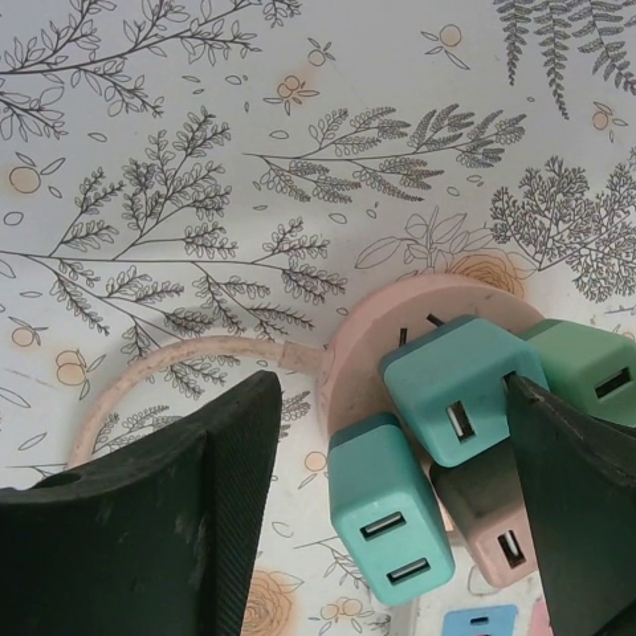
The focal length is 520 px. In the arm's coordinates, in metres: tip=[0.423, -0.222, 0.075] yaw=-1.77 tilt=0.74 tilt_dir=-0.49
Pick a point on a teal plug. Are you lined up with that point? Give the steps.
Teal plug: at (384, 509)
Going straight down, the gripper lands at: (366, 355)
Offset right in the picture ~ -0.006 m (measured in the arm's xy plane; from this camera angle, the point appears right of the landing spot)
Offset up in the picture ~ -0.032 m
Picture right, in the arm's axes = (cos(yaw), sin(yaw)) = (cos(-1.77), sin(-1.77)) = (-0.198, -0.980)
Picture up, in the arm's axes = (-sin(yaw), cos(yaw)) = (0.980, -0.198)
Move = offset right * picture right + offset up * picture up = -0.006 * (-0.198, -0.980) + (-0.032) * (0.980, -0.198) = (-0.030, 0.012) m
Target = tip + move = (0.423, -0.222) + (-0.030, 0.012) = (0.393, -0.210) m
Distance to move = sqrt((-0.030)**2 + 0.012**2) = 0.032 m
Lined up (within 0.02 m)? 0.032 >= 0.02, so no
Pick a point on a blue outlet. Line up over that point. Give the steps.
Blue outlet: at (490, 616)
Going straight down, the gripper lands at: (366, 355)
Offset right in the picture ~ 0.054 m
Offset up in the picture ~ -0.120 m
Picture right, in the arm's axes = (cos(yaw), sin(yaw)) = (cos(-1.77), sin(-1.77)) = (-0.198, -0.980)
Picture up, in the arm's axes = (-sin(yaw), cos(yaw)) = (0.980, -0.198)
Move = offset right * picture right + offset up * picture up = 0.054 * (-0.198, -0.980) + (-0.120) * (0.980, -0.198) = (-0.128, -0.029) m
Target = tip + move = (0.423, -0.222) + (-0.128, -0.029) = (0.295, -0.251) m
Distance to move = sqrt((-0.128)**2 + (-0.029)**2) = 0.131 m
Lined up before moving (within 0.02 m)? 0.131 >= 0.02, so no
